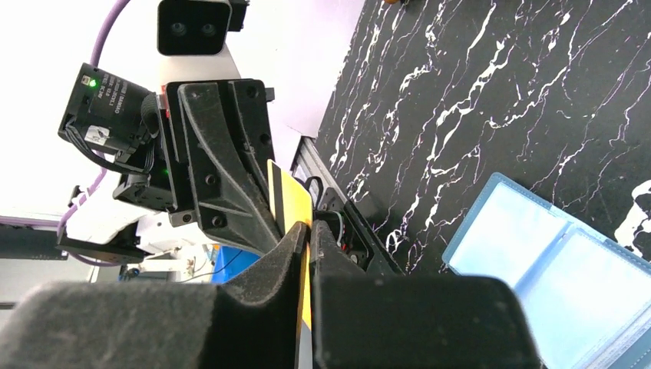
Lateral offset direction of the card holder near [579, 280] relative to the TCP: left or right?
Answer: right
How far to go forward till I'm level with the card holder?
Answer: 1.4 cm
